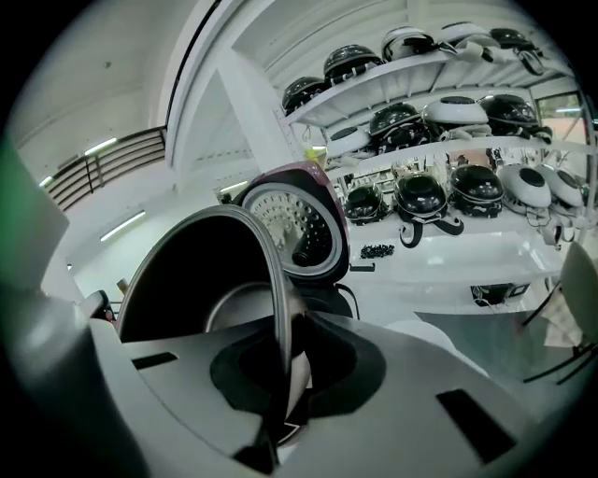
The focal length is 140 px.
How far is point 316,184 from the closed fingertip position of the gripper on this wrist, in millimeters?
157

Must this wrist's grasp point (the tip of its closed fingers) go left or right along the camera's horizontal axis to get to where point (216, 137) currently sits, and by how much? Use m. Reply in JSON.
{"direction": "left", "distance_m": 1.529}

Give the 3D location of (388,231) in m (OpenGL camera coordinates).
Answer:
(0.544, 0.067, -0.818)

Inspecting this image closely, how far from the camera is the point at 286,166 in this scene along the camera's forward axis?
202 mm

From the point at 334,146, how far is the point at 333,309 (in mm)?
838

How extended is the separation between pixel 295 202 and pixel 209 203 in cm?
453.7

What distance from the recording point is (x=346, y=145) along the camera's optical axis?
671mm

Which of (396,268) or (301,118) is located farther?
(396,268)

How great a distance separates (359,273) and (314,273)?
701 millimetres

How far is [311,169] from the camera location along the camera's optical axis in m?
0.179

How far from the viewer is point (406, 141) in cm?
48.1

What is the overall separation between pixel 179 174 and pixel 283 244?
3.218 meters

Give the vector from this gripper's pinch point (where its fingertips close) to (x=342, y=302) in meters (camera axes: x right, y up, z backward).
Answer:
(0.094, -0.079, -0.183)

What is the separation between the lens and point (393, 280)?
94.3 cm

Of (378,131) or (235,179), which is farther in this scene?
(235,179)

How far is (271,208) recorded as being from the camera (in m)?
0.268

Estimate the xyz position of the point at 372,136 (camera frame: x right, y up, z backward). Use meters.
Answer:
(0.390, 0.592, -0.635)

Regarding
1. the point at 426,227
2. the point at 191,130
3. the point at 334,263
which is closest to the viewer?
the point at 334,263

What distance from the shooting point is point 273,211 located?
0.889 feet

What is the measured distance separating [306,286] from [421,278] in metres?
0.959

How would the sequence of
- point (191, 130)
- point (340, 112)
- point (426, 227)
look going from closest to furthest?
point (426, 227) < point (340, 112) < point (191, 130)

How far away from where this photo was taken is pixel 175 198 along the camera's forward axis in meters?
2.940

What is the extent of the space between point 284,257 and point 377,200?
90.6 centimetres

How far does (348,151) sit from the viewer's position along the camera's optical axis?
2.192 ft

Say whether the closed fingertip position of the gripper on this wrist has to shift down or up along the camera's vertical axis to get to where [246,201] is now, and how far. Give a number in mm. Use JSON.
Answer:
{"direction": "up", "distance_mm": 138}

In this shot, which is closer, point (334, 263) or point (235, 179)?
point (334, 263)

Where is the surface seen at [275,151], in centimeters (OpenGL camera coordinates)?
(-16.8, 56.1, -77.8)
